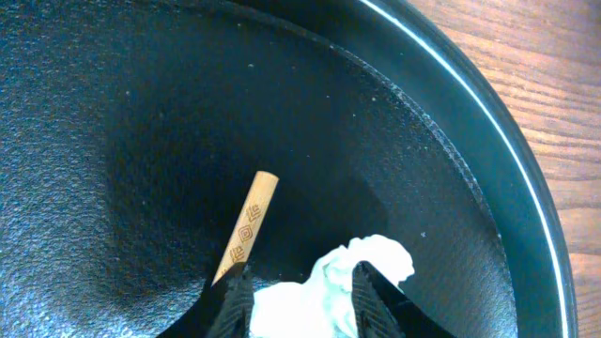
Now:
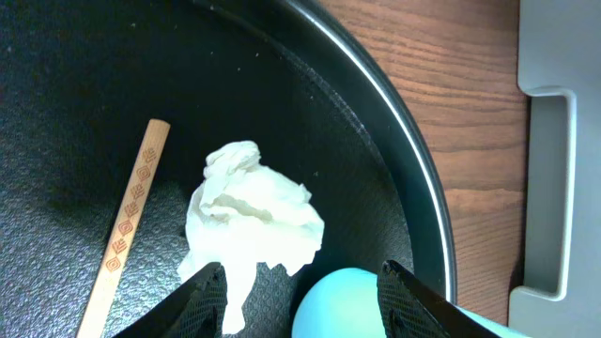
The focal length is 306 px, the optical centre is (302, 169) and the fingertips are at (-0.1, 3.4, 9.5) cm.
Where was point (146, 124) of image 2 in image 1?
[254, 176]
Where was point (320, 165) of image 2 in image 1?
[428, 226]
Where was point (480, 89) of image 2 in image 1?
[598, 138]
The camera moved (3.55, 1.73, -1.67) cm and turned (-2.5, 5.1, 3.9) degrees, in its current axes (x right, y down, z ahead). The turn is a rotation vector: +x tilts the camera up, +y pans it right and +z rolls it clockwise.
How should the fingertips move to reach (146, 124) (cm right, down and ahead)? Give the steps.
Same point in image 1: (254, 176)
Lens distortion: small
Without the rotation = (254, 176) rotated by (2.5, -5.1, -3.9) degrees = (226, 167)
Disparity in x = 226 - 146 = 80 px
Pixels from centre = 226 - 302 = -76 px
Depth = (focal length * move right - pixels from centre * move ahead) / disparity = (306 * 3.55 - (-76) * (-1.67)) / 80 = (1086.3 - 126.92) / 80 = 959.38 / 80 = 12.0 cm
Right of the camera = (x - centre x) * depth / focal length = (146 - 302) * 12.0 / 306 = -6.1 cm
Down from the camera = (y - centre y) * depth / focal length = (124 - 169) * 12.0 / 306 = -1.8 cm
Offset = (right, down, depth) - fingertips = (-6.1, -1.8, 12.0) - (-0.1, 3.4, 9.5) = (-6.0, -5.2, 2.5) cm
Between the fingers? no
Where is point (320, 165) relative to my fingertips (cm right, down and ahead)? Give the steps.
Same point in image 1: (428, 226)
Lens distortion: small
Without the rotation = (428, 226) rotated by (2.5, -5.1, -3.9) degrees = (399, 203)
Disparity in x = 399 - 320 = 79 px
Pixels from centre = 399 - 302 = 97 px
Depth = (focal length * move right - pixels from centre * move ahead) / disparity = (306 * 3.55 - 97 * (-1.67)) / 79 = (1086.3 - (-161.99)) / 79 = 1248.29 / 79 = 15.8 cm
Right of the camera = (x - centre x) * depth / focal length = (320 - 302) * 15.8 / 306 = 0.9 cm
Down from the camera = (y - centre y) * depth / focal length = (165 - 169) * 15.8 / 306 = -0.2 cm
Offset = (right, down, depth) - fingertips = (0.9, -0.2, 15.8) - (-0.1, 3.4, 9.5) = (1.0, -3.6, 6.3) cm
Between the fingers? no
